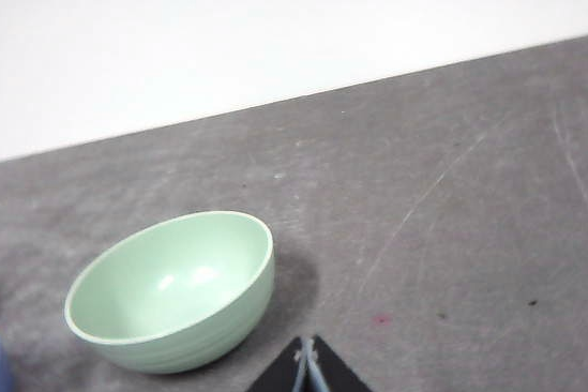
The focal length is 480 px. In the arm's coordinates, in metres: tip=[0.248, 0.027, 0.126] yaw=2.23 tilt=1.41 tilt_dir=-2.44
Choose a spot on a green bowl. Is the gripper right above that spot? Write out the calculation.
Green bowl: at (176, 295)
Spot straight below the gripper: below the image
Gap right in the image ~ -0.124 m
Gap up in the image ~ 0.198 m
Image right, in the arm's axes = (cos(yaw), sin(yaw)) = (cos(2.23), sin(2.23)) = (-0.612, 0.790)
Image up, in the arm's axes = (-sin(yaw), cos(yaw)) = (-0.790, -0.612)
Move = gap right * image right + gap up * image up = -0.124 * (-0.612, 0.790) + 0.198 * (-0.790, -0.612) = (-0.081, -0.219) m
Target = tip + move = (0.248, 0.027) + (-0.081, -0.219) = (0.167, -0.192) m
Length of the move = sqrt((-0.081)**2 + (-0.219)**2) = 0.233 m
Lined up (within 0.02 m)? 0.233 >= 0.02, so no
